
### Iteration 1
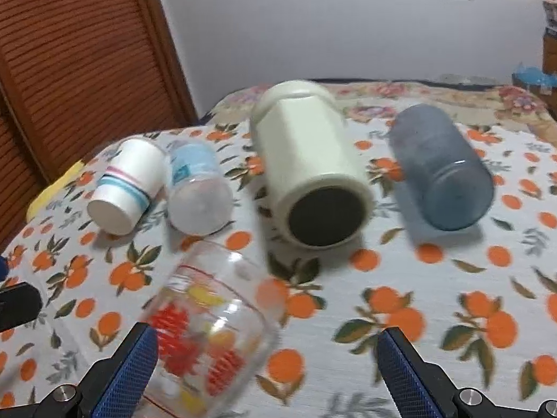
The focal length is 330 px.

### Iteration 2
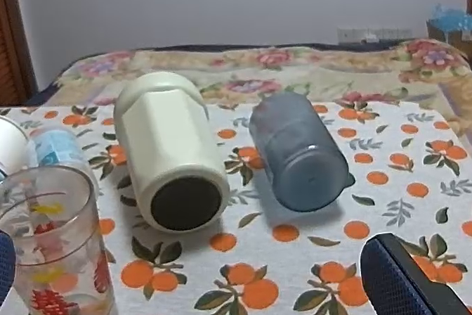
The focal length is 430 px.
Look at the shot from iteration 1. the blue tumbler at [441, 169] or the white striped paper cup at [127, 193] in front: the blue tumbler
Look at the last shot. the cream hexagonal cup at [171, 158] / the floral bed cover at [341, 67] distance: 45 in
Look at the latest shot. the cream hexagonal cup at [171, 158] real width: 3 in
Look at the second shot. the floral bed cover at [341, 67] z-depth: 51 in
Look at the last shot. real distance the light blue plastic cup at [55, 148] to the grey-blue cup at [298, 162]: 8 in
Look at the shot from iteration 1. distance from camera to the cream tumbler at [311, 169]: 8 in
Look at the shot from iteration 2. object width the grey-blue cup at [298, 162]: 2 in
